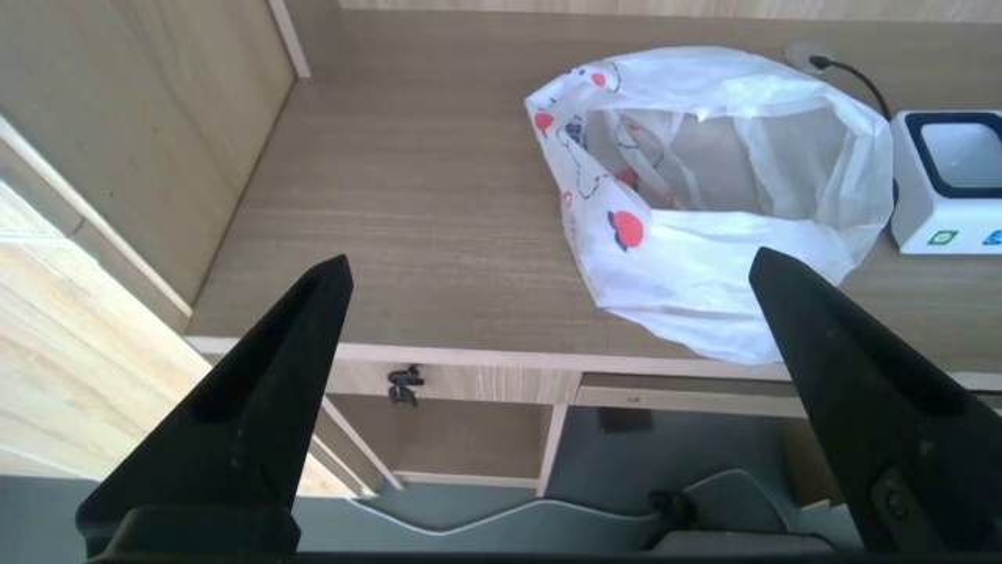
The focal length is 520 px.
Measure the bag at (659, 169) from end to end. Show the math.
Physical span ≈ 29.2 cm
Edges: (524, 103), (856, 265)
Span in pixels = √((856 − 524)² + (265 − 103)²) = 369 px
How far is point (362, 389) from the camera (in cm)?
50.2
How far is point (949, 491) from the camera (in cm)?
7.0
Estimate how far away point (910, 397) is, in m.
0.079
